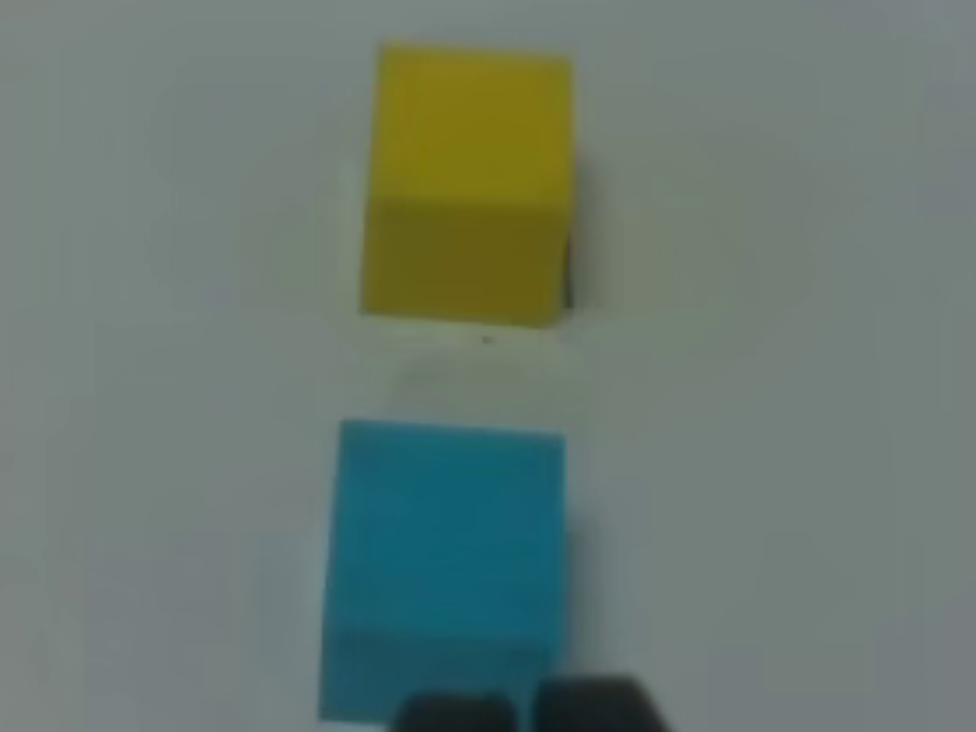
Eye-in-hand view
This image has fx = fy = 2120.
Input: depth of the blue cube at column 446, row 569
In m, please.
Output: About 0.356m.
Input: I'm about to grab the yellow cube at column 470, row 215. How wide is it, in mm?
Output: About 38mm.
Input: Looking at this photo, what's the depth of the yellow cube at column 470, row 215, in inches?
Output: About 16.0in.
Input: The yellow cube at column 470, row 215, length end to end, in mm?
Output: About 54mm.
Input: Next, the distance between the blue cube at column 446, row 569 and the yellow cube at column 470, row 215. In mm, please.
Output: About 79mm.
